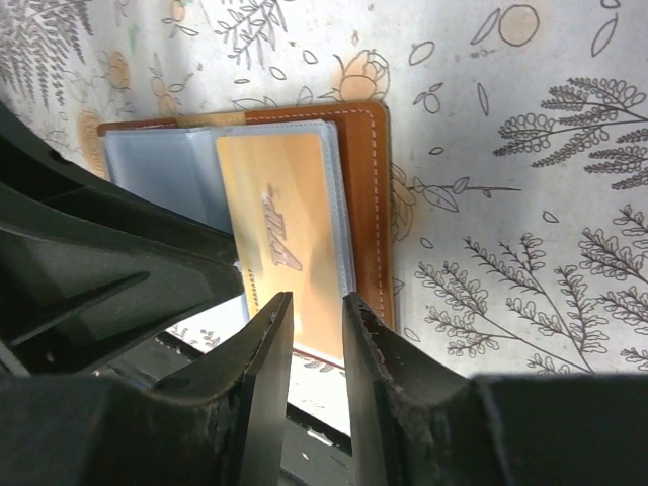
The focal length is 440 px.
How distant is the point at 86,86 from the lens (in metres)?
0.236

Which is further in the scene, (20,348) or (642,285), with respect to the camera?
(20,348)

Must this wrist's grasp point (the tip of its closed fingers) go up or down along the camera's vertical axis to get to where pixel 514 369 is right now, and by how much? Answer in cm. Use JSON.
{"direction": "down", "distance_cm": 2.0}

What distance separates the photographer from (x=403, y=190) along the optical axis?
0.140 meters

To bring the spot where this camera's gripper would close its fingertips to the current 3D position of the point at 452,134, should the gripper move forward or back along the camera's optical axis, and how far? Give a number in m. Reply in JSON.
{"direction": "back", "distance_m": 0.025}

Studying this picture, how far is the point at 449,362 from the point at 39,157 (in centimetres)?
16.6

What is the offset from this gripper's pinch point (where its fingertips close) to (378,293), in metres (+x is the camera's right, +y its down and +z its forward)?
(0.021, -0.002, 0.005)

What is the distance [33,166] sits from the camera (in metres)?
0.158

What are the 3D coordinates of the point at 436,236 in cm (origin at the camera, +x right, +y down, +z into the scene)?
(3.5, -0.2, 13.8)

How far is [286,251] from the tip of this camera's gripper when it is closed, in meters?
0.025

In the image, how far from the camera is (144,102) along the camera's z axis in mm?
208

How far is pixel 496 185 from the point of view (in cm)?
12.2

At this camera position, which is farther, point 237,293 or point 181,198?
point 181,198

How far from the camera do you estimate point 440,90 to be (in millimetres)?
122

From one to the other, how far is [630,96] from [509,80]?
0.087ft

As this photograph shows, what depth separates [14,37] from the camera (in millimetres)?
268

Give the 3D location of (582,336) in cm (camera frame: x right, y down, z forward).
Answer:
(7.2, 2.6, 12.1)

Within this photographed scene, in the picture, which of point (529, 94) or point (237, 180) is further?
point (237, 180)

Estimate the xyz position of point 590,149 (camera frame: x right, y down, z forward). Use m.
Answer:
(0.064, -0.022, 0.105)

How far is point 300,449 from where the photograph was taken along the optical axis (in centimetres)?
22.8

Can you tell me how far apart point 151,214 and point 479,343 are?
13.2 centimetres

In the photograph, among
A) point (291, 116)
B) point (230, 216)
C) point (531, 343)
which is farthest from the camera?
point (230, 216)

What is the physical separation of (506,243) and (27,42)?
0.292m

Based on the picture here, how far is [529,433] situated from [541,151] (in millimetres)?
99

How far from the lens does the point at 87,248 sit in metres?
0.146

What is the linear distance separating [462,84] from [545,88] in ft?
0.068

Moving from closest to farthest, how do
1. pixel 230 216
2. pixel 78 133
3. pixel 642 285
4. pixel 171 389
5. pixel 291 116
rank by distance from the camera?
pixel 171 389 → pixel 642 285 → pixel 291 116 → pixel 230 216 → pixel 78 133
